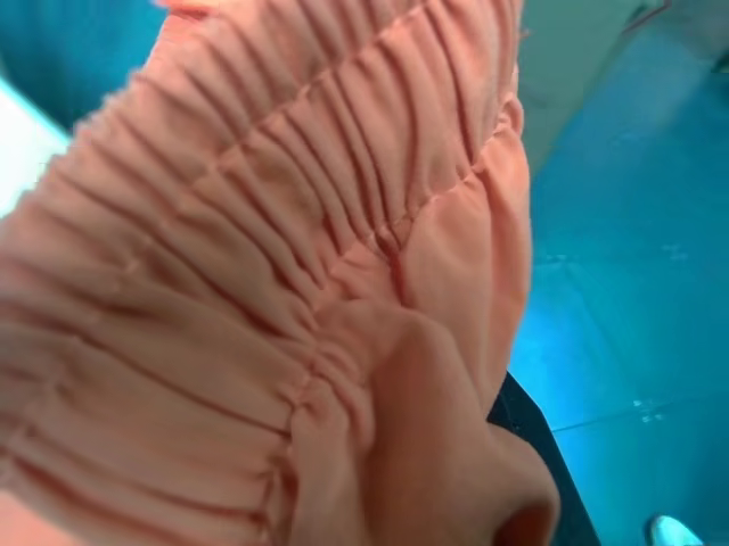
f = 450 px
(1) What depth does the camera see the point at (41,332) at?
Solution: 0.110 meters.
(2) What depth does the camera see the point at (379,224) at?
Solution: 0.080 meters.
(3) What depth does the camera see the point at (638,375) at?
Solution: 1.010 meters.
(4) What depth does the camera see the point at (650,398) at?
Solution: 0.988 meters.
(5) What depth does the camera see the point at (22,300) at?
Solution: 0.108 meters.
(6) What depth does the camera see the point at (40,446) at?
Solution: 0.102 meters.
